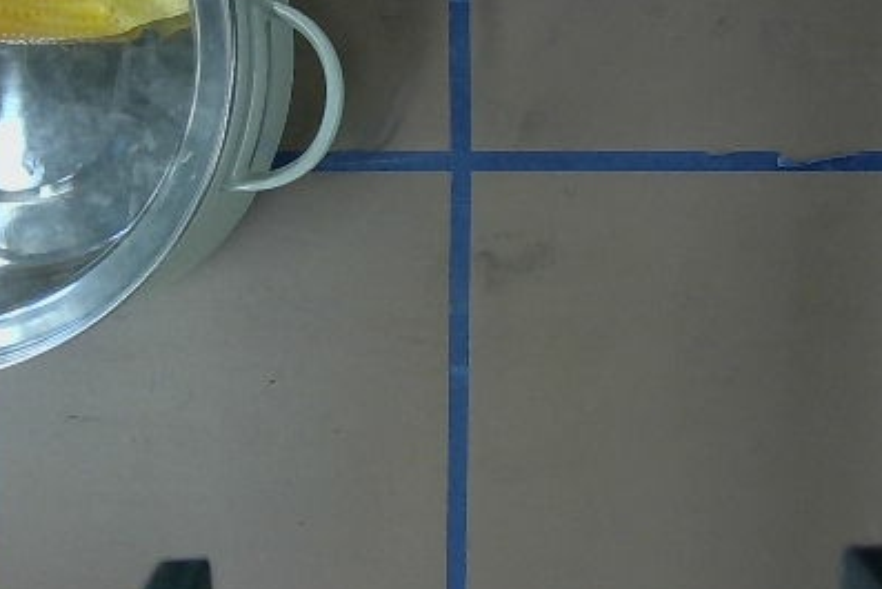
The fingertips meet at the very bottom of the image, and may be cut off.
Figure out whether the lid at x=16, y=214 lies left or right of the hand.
From what I can see, left.

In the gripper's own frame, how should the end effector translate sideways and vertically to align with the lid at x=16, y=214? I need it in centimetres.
Move the gripper 18.1 centimetres to the left and 2.7 centimetres up.

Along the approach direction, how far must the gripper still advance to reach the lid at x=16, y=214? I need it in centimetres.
The lid at x=16, y=214 is 25.1 centimetres ahead.

